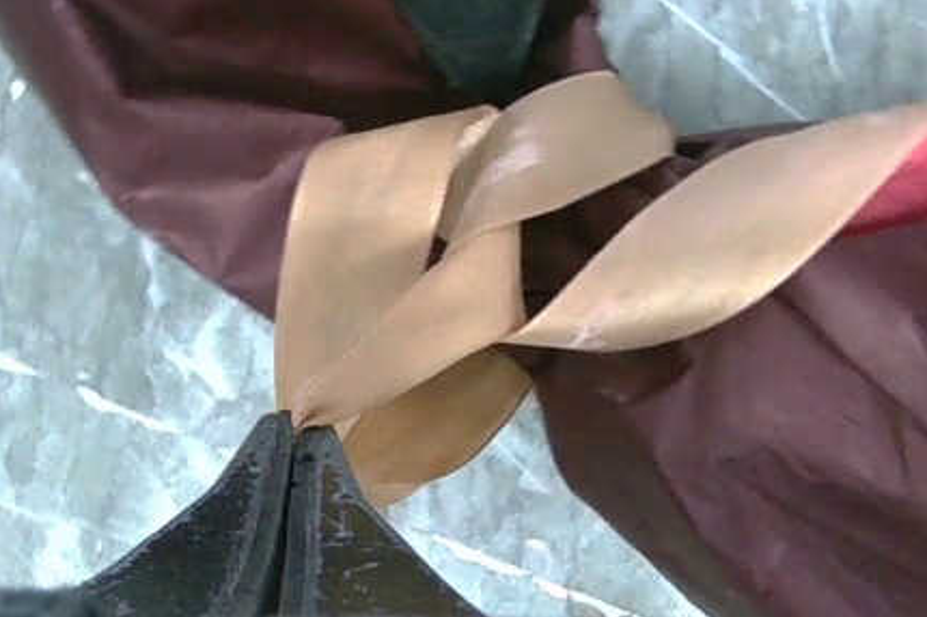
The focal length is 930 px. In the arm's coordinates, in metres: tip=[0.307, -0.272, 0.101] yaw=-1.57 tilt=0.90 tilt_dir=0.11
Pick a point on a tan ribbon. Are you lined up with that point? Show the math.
Tan ribbon: pixel (408, 346)
Going straight down, the gripper lands at: (366, 402)
Offset right in the picture ~ 0.016 m
Offset up in the picture ~ 0.015 m
Picture right, in the arm's axes = (cos(yaw), sin(yaw)) = (cos(-1.57), sin(-1.57)) = (0.001, -1.000)
Picture up, in the arm's axes = (-sin(yaw), cos(yaw)) = (1.000, 0.001)
Move = offset right * picture right + offset up * picture up = 0.016 * (0.001, -1.000) + 0.015 * (1.000, 0.001) = (0.015, -0.016) m
New position = tip + move = (0.307, -0.272) + (0.015, -0.016) = (0.322, -0.288) m
Distance to move = sqrt(0.015**2 + (-0.016)**2) = 0.022 m
Lined up (within 0.02 m)? 0.022 >= 0.02, so no
